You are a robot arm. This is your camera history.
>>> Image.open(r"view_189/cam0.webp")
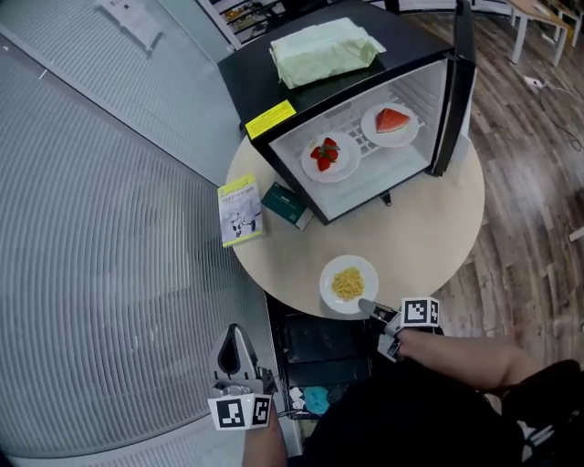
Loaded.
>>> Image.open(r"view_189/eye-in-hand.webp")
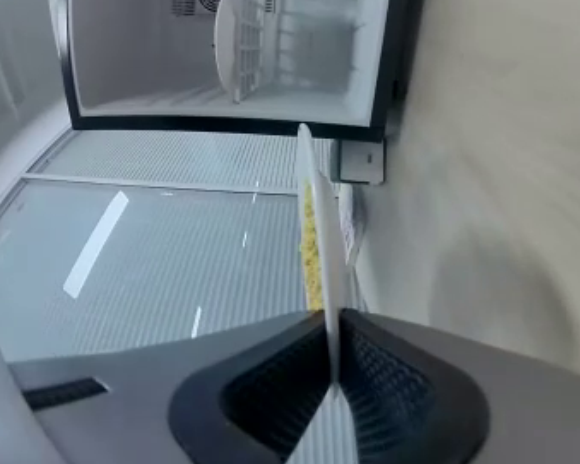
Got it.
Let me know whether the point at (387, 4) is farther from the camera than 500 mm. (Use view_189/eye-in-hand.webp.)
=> no
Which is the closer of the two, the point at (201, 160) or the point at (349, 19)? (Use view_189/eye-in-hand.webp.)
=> the point at (349, 19)
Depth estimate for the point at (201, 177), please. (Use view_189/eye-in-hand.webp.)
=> 1087 mm
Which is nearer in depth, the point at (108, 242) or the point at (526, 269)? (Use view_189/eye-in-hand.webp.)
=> the point at (526, 269)
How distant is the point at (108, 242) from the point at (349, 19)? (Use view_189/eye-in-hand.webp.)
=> 1042 mm
